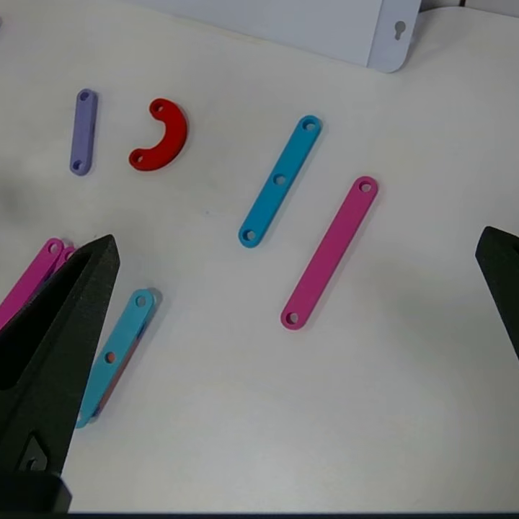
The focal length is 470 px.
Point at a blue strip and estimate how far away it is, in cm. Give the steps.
Pixel: (289, 164)
Edges: (244, 246), (314, 116)
Span in the image = sqrt((314 - 244)^2 + (246 - 116)^2) = 148 px
Real span ≈ 12.0 cm
Distance = focal length * real span / span in the image = 470 * 12.0 / 148 = 38.1 cm
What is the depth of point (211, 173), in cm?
40.0
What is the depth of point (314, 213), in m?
0.367
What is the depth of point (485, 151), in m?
0.345
